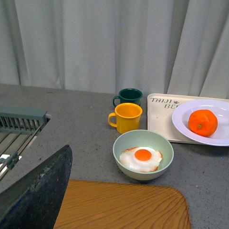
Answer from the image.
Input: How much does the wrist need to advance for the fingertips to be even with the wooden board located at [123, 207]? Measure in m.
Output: 0.142
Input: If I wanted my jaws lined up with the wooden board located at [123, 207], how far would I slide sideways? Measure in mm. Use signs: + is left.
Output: 26
